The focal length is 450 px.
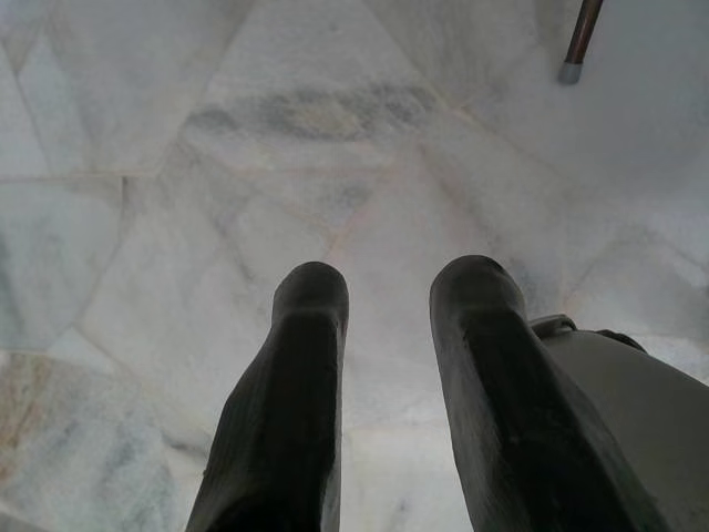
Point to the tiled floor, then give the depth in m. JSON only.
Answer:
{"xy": [165, 166], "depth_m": 0.702}

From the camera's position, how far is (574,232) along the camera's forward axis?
0.584 m

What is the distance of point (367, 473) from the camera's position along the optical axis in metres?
0.664

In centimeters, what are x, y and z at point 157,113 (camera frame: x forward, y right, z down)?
(70.3, -30.4, -23.4)

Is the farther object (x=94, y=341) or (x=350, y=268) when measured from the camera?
(x=94, y=341)

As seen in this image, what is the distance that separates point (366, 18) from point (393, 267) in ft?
1.130

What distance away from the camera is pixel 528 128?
588 mm

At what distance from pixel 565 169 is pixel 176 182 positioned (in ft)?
1.808

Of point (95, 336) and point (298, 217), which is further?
point (95, 336)

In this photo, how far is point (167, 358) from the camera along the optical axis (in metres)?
0.718

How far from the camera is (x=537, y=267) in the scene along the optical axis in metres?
0.596

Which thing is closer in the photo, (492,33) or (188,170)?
(492,33)

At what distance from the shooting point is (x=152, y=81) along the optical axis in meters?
0.704

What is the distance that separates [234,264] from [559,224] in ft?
1.493

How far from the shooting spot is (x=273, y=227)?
668 mm

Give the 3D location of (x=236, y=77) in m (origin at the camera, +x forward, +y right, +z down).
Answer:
(0.671, -0.175, -0.277)

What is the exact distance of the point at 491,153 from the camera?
0.600 metres

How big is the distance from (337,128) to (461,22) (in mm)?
212
